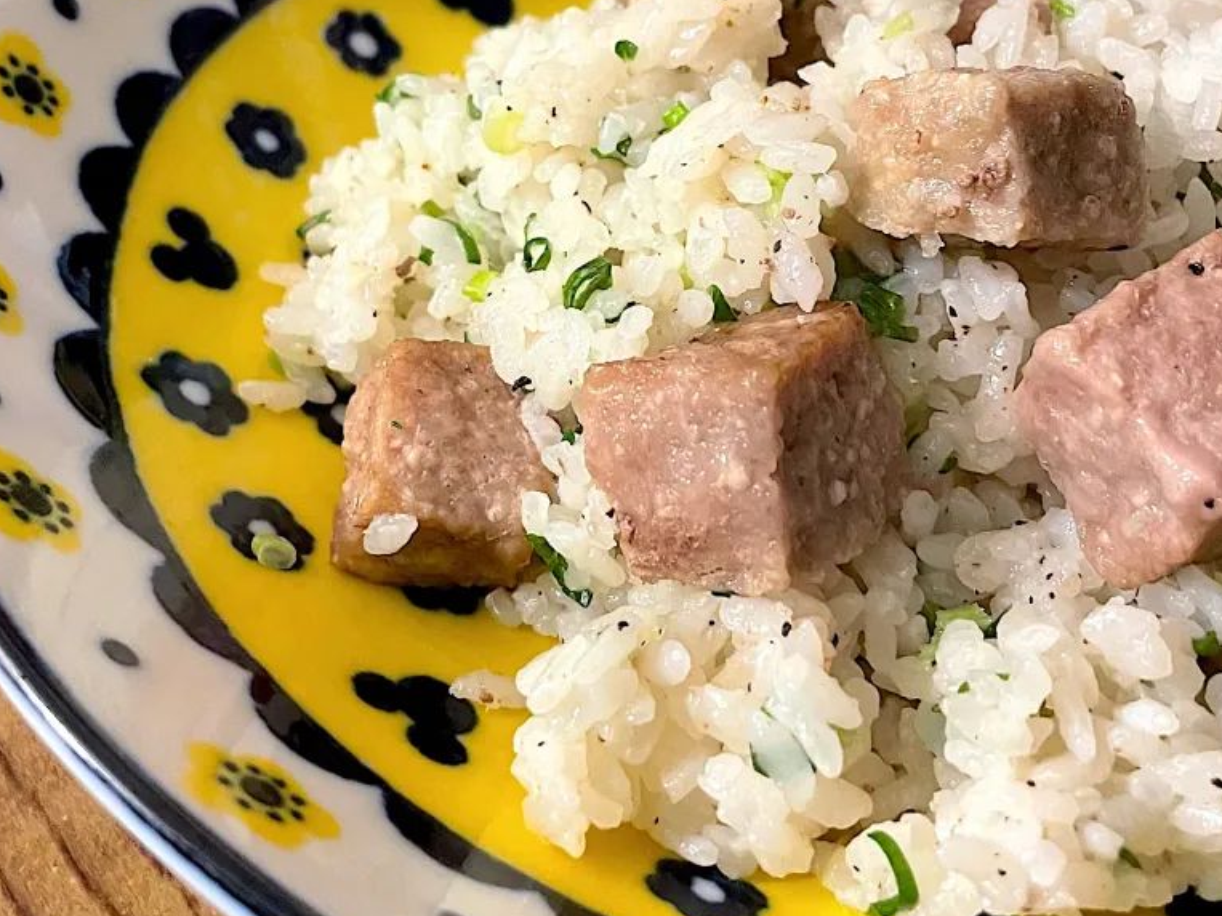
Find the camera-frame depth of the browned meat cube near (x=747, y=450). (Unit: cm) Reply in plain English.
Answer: That's 19.1 cm.
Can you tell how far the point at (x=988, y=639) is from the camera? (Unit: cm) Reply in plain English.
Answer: Depth: 20.2 cm.
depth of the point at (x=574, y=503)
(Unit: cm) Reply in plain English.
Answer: The camera is 21.0 cm from the point at (x=574, y=503).
